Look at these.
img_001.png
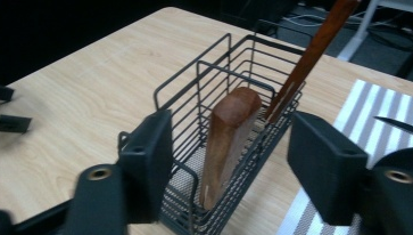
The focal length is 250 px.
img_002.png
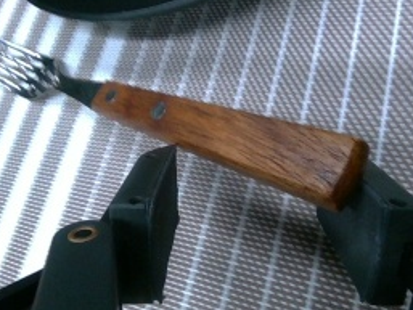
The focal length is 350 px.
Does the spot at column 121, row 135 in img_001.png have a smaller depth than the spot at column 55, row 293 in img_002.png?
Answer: no
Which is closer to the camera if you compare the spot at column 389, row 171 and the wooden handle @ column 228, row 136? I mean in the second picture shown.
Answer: the wooden handle @ column 228, row 136
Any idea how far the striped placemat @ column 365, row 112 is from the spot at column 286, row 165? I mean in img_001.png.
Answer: 0.170 m
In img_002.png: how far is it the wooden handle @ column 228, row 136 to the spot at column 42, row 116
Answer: 0.121 m
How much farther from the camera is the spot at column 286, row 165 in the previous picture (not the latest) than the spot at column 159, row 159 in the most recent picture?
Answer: 0.226 m
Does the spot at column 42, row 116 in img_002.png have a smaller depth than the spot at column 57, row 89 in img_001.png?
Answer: yes
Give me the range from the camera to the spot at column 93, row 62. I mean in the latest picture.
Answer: 0.168 m
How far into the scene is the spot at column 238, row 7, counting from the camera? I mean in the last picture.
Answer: 0.147 m
